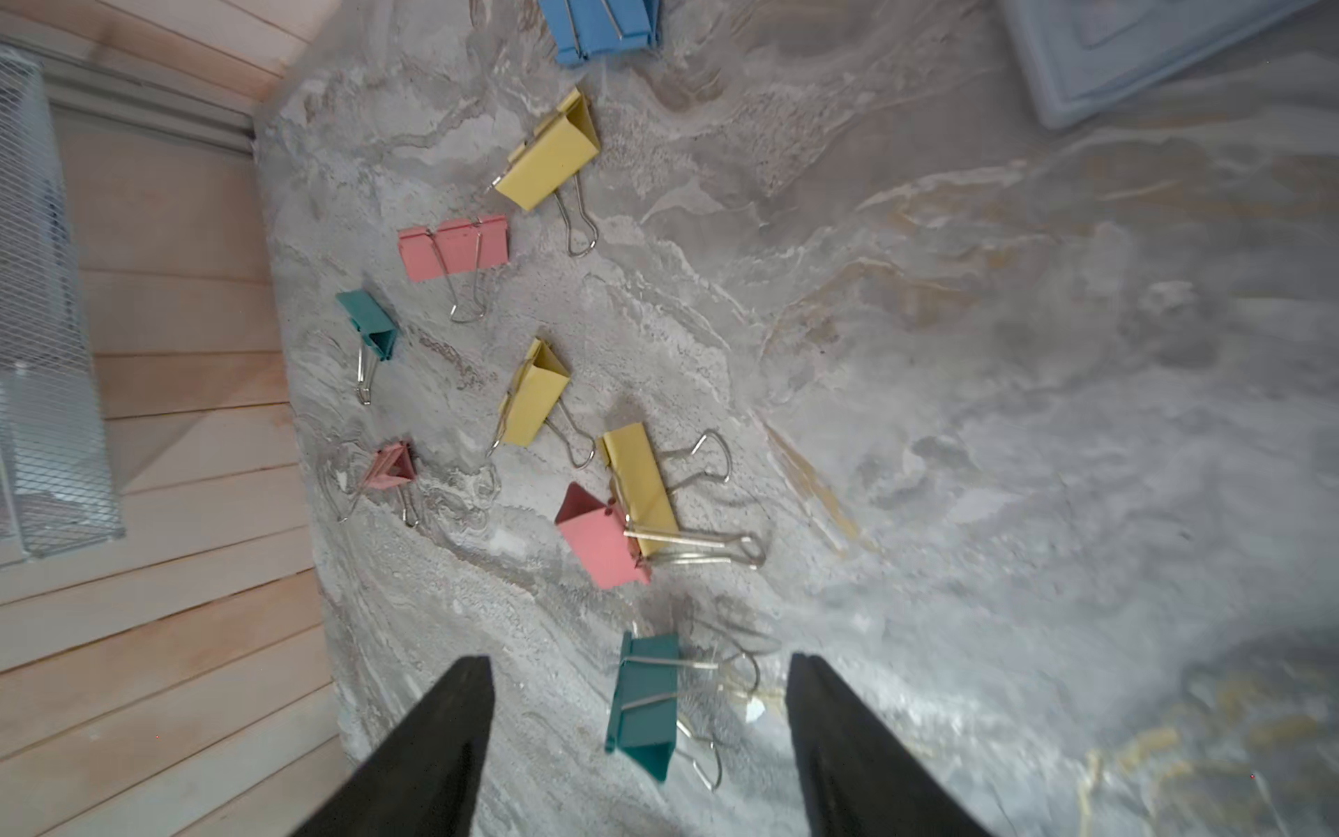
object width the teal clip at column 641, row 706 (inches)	1.0
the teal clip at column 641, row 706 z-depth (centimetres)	17.6
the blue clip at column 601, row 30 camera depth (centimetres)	18.4
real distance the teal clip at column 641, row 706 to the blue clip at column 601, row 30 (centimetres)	24.4
